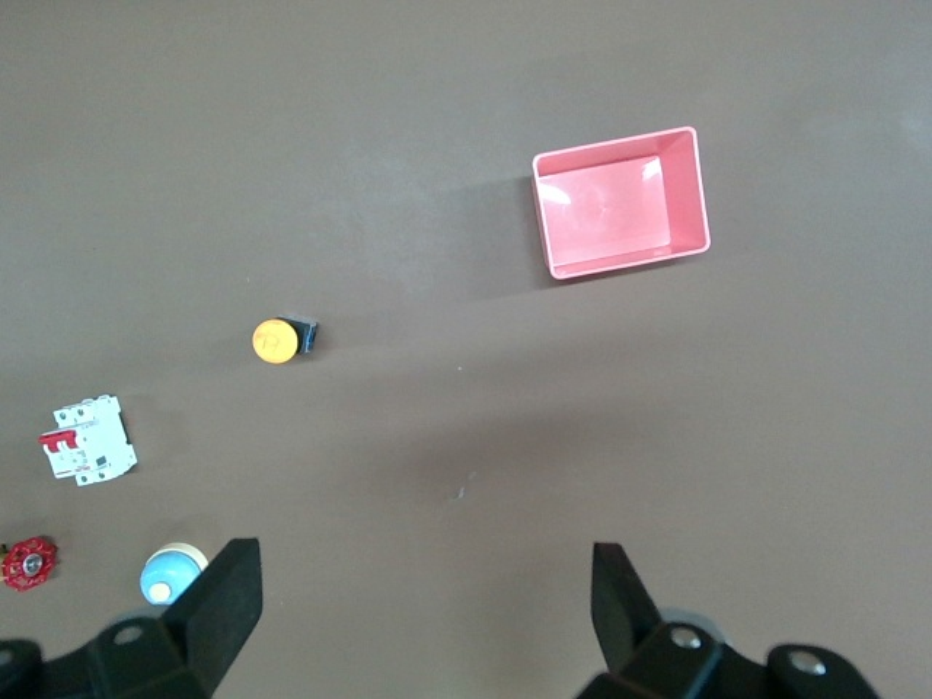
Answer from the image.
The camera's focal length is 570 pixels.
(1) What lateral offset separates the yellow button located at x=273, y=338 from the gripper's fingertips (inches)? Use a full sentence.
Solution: The lateral offset of the yellow button located at x=273, y=338 from the gripper fingertips is 6.2 in to the left.
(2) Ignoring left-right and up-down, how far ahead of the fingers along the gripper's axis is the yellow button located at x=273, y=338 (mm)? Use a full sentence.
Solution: The forward distance from the fingertips along the gripper's pointing direction to the yellow button located at x=273, y=338 is 337 mm.
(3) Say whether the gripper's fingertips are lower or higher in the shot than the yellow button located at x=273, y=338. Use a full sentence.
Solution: In the shot, the gripper's fingertips appear lower than the yellow button located at x=273, y=338.
